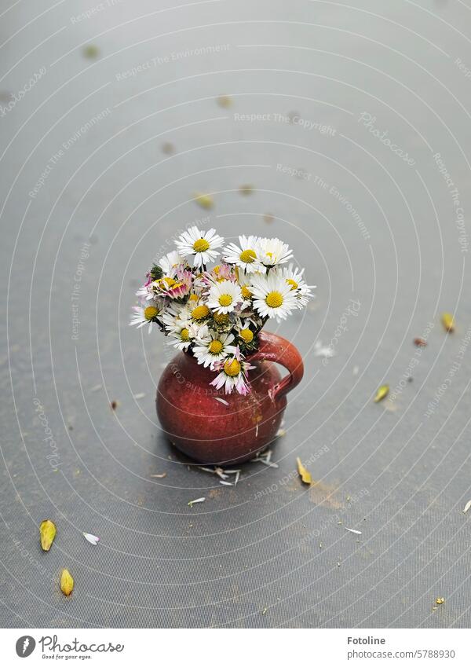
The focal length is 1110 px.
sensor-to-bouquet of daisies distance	0.457 m.
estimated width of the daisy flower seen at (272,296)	0.022 m.
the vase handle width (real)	0.021 m.
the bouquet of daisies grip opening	0.076 m.
